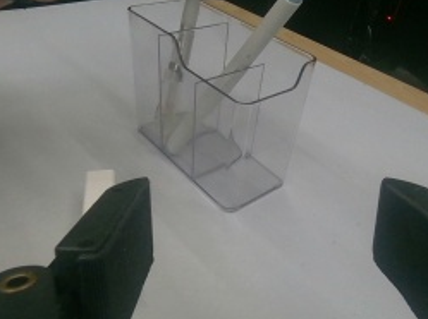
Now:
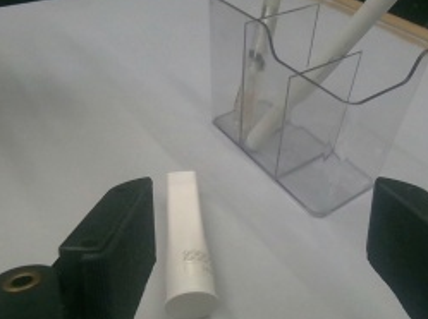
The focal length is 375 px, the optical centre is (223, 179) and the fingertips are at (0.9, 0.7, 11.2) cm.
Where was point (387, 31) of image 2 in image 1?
[282, 46]
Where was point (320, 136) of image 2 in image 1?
[232, 140]
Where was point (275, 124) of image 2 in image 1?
[192, 129]
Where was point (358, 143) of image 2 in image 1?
[263, 145]
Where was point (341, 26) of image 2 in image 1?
[247, 42]
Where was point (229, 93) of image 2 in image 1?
[151, 102]
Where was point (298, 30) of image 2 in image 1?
[212, 44]
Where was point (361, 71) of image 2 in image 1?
[265, 81]
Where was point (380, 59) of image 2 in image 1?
[278, 69]
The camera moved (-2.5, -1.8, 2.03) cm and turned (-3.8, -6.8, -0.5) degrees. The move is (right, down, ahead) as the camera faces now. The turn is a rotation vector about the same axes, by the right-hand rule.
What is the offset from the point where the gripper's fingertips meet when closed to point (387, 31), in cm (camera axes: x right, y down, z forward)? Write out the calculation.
Same point in image 1: (282, 46)
Lens distortion: small
Corrected for the turn = (282, 46) rotated by (3.8, 6.8, 0.5) degrees = (332, 14)
Disparity in x = 332 - 387 = -55 px
Pixels from centre = 332 - 223 = 109 px
Depth = (focal length * move right - pixels from centre * move ahead) / disparity = (375 * (-2.5) - 109 * 2.03) / (-55) = (-937.5 - 221.27) / (-55) = -1158.77 / (-55) = 21.1 cm
Right of the camera = (x - centre x) * depth / focal length = (387 - 223) * 21.1 / 375 = 9.2 cm
Down from the camera = (y - centre y) * depth / focal length = (31 - 179) * 21.1 / 375 = -8.3 cm
Offset = (right, down, depth) - fingertips = (9.2, -8.3, 21.1) - (0.9, 0.7, 11.2) = (8.3, -9.0, 9.9) cm
Between the fingers? no
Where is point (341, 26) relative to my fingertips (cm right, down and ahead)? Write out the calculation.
Same point in image 1: (247, 42)
Lens distortion: small
Corrected for the turn = (247, 42) rotated by (3.8, 6.8, 0.5) degrees = (295, 11)
Disparity in x = 295 - 341 = -46 px
Pixels from centre = 295 - 223 = 72 px
Depth = (focal length * move right - pixels from centre * move ahead) / disparity = (375 * (-2.5) - 72 * 2.03) / (-46) = (-937.5 - 146.16) / (-46) = -1083.66 / (-46) = 23.6 cm
Right of the camera = (x - centre x) * depth / focal length = (341 - 223) * 23.6 / 375 = 7.4 cm
Down from the camera = (y - centre y) * depth / focal length = (26 - 179) * 23.6 / 375 = -9.6 cm
Offset = (right, down, depth) - fingertips = (7.4, -9.6, 23.6) - (0.9, 0.7, 11.2) = (6.5, -10.3, 12.4) cm
Between the fingers? no
